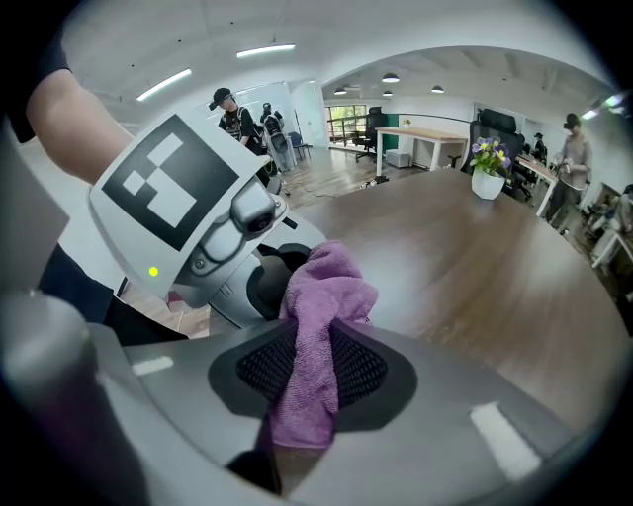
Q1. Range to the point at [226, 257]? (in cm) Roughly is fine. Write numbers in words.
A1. Nine centimetres.

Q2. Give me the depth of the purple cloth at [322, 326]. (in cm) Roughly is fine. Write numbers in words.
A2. Ten centimetres.

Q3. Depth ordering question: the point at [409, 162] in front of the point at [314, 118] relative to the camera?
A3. Yep.

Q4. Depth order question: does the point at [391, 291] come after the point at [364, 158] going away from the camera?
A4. Nope.

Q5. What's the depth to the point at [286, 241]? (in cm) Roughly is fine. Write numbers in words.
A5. Fourteen centimetres.

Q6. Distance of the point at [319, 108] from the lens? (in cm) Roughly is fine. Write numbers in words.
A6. Three hundred seventy-four centimetres.

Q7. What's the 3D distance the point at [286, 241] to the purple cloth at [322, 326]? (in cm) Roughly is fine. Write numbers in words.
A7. Eight centimetres.

